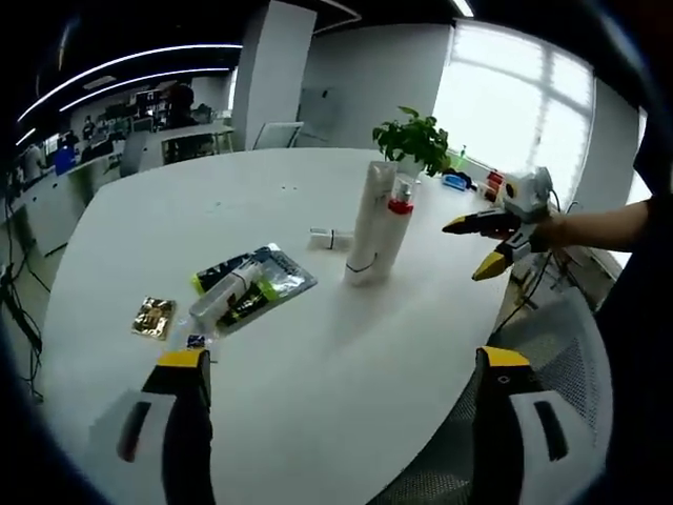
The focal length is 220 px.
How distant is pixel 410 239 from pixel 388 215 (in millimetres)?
220

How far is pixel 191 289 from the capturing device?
268 mm

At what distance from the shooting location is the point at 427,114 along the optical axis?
2048mm

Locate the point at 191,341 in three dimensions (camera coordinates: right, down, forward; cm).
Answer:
(-17.8, 10.7, 20.5)

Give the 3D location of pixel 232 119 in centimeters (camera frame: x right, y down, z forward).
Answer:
(-151.5, -185.1, 243.8)

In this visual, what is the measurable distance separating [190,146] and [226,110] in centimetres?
288.4

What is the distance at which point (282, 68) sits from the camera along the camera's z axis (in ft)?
6.697

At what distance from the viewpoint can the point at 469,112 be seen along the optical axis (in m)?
1.733

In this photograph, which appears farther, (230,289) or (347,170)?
(347,170)

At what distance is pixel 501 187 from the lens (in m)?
0.786

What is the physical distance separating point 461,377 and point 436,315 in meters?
0.111

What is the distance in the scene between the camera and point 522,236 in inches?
8.84

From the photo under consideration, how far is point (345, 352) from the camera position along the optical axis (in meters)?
0.245

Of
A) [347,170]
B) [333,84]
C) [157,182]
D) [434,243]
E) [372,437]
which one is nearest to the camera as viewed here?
[372,437]

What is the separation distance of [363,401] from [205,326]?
0.199m

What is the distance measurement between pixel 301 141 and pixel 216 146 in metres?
1.501

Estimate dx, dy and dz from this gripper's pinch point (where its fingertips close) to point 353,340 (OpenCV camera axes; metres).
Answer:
(0.019, 0.060, 0.137)

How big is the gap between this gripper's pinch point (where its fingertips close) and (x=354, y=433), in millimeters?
137

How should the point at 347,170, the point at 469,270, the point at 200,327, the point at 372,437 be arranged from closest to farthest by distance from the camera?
the point at 372,437, the point at 200,327, the point at 469,270, the point at 347,170

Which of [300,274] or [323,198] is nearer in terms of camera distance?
[300,274]

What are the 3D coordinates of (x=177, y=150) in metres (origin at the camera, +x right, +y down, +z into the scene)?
(-2.133, -1.309, 2.080)

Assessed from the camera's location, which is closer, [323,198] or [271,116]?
[323,198]

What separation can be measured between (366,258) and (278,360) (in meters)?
0.182

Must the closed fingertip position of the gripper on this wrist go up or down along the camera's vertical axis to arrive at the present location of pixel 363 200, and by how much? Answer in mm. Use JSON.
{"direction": "up", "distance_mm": 111}

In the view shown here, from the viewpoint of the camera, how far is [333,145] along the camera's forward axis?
3.112 meters

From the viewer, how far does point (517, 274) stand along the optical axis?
1.736 meters

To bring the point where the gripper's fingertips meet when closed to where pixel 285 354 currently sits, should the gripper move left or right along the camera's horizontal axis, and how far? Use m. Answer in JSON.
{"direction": "left", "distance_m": 0.061}
